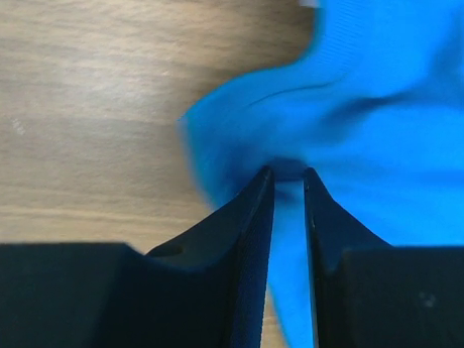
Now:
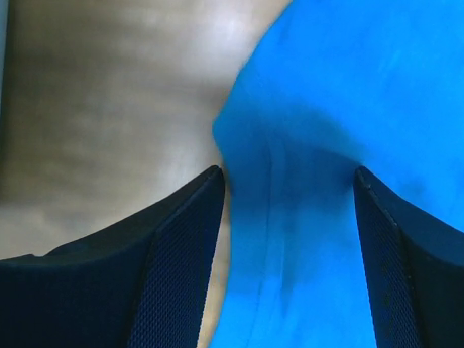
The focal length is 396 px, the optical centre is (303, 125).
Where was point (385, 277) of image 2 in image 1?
on the gripper
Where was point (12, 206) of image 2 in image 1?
out of view
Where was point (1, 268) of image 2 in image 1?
on the gripper
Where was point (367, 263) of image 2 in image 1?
on the gripper
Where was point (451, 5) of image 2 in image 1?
out of view
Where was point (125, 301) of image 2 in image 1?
on the gripper
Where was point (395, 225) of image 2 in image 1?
on the gripper
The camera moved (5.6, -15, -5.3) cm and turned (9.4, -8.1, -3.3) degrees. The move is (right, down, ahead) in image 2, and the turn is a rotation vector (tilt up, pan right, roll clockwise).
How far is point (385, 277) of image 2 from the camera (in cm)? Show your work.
Match in image 1: it moves with the camera, so can't triangulate
Depth by eye ≈ 9.1 cm
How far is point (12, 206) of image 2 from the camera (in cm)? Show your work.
Match in image 1: out of view, so can't triangulate
Depth by eye ≈ 15.6 cm
